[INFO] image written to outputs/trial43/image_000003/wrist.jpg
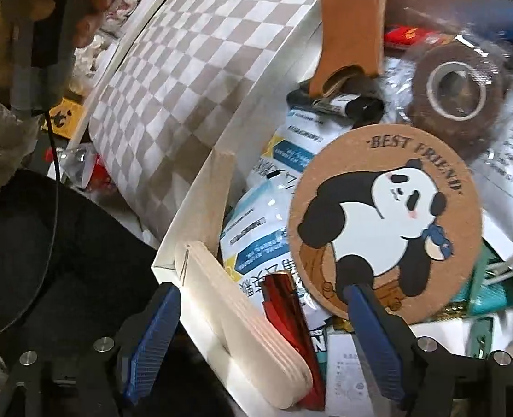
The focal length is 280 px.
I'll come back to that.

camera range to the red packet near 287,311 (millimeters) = 141
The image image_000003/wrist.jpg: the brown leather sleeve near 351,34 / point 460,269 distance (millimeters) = 150
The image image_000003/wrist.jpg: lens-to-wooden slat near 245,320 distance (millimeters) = 143
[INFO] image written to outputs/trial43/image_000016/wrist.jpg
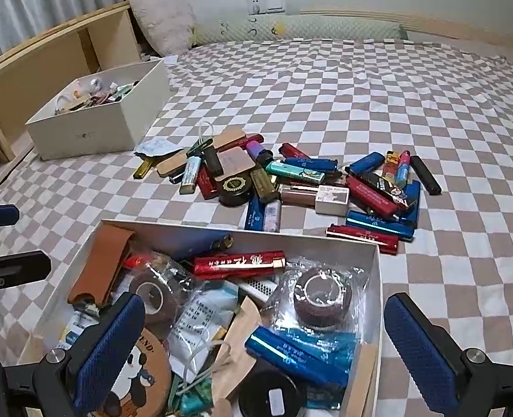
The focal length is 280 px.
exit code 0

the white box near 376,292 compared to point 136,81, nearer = white box near 376,292
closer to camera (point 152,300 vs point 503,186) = point 152,300
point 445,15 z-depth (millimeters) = 813
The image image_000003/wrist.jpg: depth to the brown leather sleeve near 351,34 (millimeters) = 150
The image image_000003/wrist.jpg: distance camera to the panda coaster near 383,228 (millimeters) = 118
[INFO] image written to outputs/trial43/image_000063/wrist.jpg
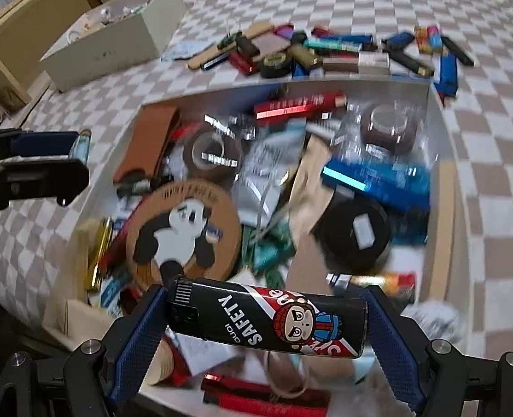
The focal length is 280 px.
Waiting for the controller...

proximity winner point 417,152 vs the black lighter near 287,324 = black lighter near 287,324
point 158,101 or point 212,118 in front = point 212,118
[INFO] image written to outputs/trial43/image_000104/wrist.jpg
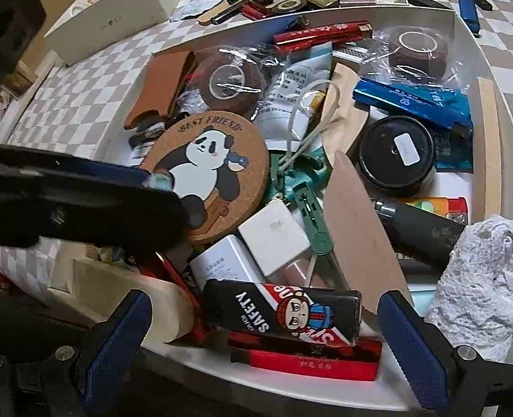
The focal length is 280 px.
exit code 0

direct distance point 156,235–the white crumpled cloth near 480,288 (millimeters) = 120
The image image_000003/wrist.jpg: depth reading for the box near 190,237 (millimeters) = 207
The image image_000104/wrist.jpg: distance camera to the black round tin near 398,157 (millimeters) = 147
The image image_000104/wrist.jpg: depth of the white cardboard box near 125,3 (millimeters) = 407
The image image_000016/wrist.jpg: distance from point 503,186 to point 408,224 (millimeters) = 206
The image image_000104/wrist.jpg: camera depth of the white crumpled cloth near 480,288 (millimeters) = 83
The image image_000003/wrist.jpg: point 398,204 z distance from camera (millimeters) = 116
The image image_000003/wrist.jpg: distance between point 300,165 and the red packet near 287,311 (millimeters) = 90
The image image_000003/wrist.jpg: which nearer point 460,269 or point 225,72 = point 460,269
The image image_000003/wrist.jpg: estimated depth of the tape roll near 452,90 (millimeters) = 102
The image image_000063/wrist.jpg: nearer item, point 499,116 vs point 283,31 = point 499,116
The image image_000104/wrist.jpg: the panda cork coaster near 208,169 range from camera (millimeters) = 183
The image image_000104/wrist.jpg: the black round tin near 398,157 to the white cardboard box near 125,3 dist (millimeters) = 569
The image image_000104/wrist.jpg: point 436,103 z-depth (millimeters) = 153
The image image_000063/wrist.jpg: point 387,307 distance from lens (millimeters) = 91
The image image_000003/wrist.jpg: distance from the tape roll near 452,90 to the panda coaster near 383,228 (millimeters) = 76
